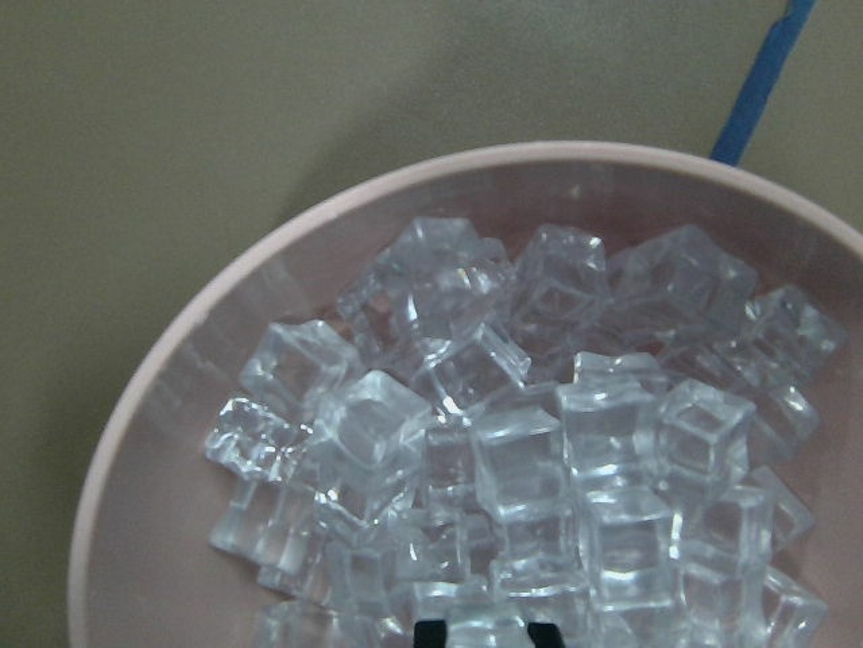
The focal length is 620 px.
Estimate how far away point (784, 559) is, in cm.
18.8
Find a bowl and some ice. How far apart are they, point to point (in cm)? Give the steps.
Bowl: at (149, 581), depth ≈ 14.9 cm
Ice: at (304, 361), depth ≈ 16.3 cm
Difference across the image ≈ 6.2 cm
Depth difference = 16.3 − 14.9 = 1.4 cm
Total distance = √(difference across the image² + depth difference²) = √(6.2² + 1.4²) = 6.4 cm
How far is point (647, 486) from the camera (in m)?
0.163
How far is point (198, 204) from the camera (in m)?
0.211
